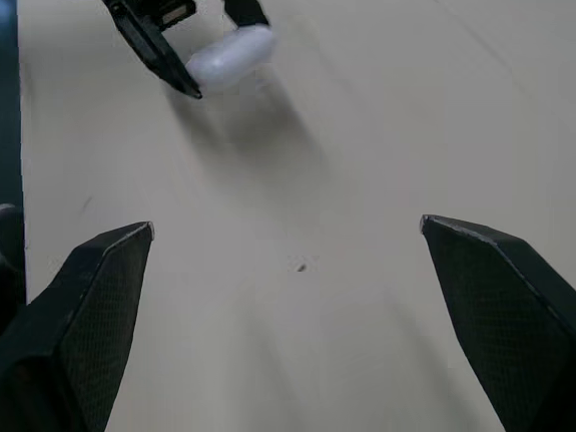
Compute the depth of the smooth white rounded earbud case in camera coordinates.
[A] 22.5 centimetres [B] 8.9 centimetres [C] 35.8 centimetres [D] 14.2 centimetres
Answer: [A] 22.5 centimetres
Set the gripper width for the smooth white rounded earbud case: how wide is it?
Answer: 2.5 centimetres
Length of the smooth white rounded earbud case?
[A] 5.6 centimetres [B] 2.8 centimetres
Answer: [A] 5.6 centimetres
